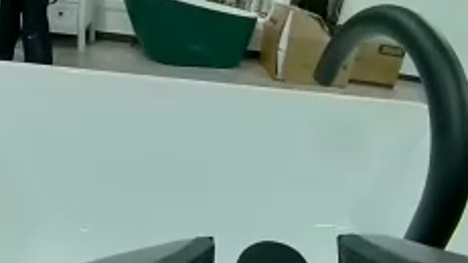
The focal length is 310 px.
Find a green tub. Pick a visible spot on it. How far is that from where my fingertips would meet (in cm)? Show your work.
Where the fingertips would meet: at (296, 232), depth ≈ 11.0 cm
Green tub: at (189, 33), depth ≈ 235.7 cm
Forward = object depth - fingertip depth = 235.7 - 11.0 = 224.7 cm
Right of the fingertips ≈ -69.3 cm
Down from the fingertips ≈ -51.8 cm
Straight-line distance = √(forward² + right² + down²) = √(224.7² + (-69.3)² + (-51.8)²) = 240.8 cm
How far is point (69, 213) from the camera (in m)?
0.614
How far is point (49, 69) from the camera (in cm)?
63.6
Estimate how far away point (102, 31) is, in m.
2.674
